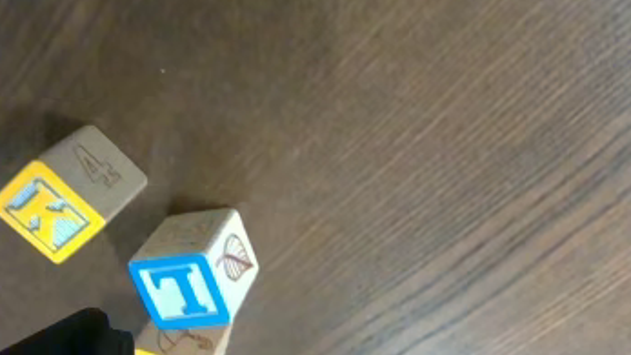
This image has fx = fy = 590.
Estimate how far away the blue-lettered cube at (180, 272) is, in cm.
20.9
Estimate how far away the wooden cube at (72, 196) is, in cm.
18.4
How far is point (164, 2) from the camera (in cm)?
19.7
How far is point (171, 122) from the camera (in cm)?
21.4
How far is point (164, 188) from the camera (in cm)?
22.6
